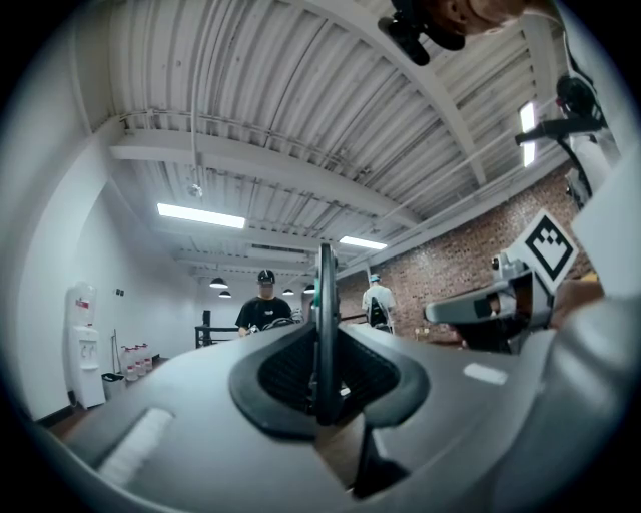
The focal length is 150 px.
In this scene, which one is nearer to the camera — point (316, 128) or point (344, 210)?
point (316, 128)

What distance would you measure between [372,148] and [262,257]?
130.05 inches

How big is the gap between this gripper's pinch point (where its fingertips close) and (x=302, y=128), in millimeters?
1911

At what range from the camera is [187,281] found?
13.116 feet

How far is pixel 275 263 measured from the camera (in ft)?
15.932

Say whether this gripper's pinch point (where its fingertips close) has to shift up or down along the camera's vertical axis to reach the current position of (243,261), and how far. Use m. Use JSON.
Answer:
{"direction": "down", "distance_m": 0.242}

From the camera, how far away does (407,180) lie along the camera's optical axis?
220.6cm

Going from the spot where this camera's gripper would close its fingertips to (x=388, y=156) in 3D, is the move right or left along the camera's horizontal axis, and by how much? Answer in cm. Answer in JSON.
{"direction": "right", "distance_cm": 93.3}

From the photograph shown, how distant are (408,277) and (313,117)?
381.8 cm

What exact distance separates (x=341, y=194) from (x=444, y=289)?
9.730 feet

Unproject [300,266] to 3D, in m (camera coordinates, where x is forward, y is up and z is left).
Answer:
(5.239, -0.509, 0.679)

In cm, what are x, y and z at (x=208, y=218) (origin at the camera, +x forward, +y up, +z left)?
(165.4, 41.8, 142.7)

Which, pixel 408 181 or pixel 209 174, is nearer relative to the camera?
pixel 209 174

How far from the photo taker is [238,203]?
2328 millimetres

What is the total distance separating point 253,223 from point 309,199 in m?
1.319

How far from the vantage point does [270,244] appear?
3.184 meters

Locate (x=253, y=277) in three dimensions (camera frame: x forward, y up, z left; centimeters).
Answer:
(573.4, -102.9, 267.1)

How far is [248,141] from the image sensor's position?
141.8 cm

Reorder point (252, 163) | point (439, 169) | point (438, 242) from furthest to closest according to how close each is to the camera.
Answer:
point (438, 242), point (439, 169), point (252, 163)

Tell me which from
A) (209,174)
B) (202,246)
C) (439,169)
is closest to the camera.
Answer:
(209,174)

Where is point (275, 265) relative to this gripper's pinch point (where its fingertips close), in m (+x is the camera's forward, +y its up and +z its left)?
(4.725, -0.391, 1.468)

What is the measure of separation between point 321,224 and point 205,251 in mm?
3486

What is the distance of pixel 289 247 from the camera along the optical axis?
346.7 cm

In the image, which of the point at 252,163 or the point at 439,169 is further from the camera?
the point at 439,169

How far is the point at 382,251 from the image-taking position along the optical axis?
14.169ft

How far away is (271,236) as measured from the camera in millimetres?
3232

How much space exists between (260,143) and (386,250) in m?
3.976
